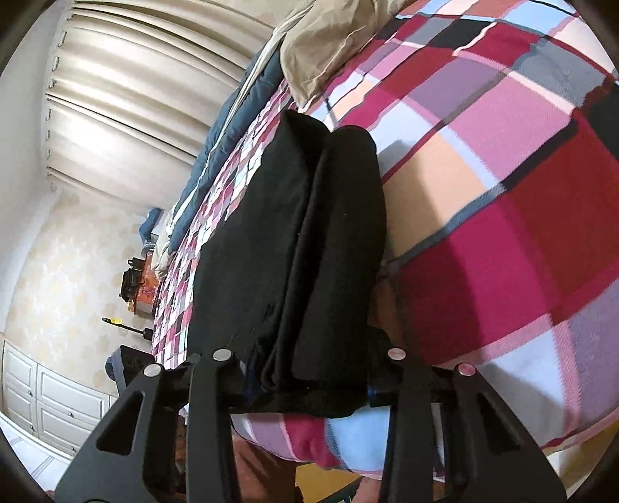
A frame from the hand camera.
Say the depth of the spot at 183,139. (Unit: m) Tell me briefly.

Estimated at 1.511 meters.

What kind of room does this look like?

A bedroom

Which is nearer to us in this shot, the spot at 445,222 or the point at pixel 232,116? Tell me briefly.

The spot at 445,222 sits closer.

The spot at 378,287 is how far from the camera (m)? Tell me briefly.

It's 0.129 meters away.

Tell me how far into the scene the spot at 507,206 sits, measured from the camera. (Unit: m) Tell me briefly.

Roughly 0.079 meters.

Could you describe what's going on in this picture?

A black two-fingered gripper is at a piece of dark folded cloth resting on a colorful patchwork-patterned cover. The wide-angle view also takes in pale curtains, a patterned wall and white paneled furniture off to the left.

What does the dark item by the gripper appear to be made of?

Soft black fabric

